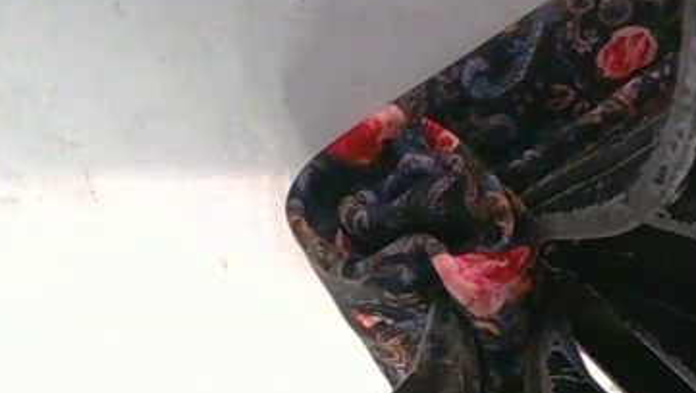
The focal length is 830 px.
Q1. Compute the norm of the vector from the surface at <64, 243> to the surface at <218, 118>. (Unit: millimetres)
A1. 41 mm

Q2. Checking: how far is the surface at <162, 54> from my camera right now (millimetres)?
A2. 164 mm

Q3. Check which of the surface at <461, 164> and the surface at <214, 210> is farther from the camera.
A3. the surface at <214, 210>

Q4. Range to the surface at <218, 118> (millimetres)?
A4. 169 mm

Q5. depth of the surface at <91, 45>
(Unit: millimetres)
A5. 163 mm

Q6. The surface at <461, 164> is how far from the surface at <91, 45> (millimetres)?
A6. 73 mm

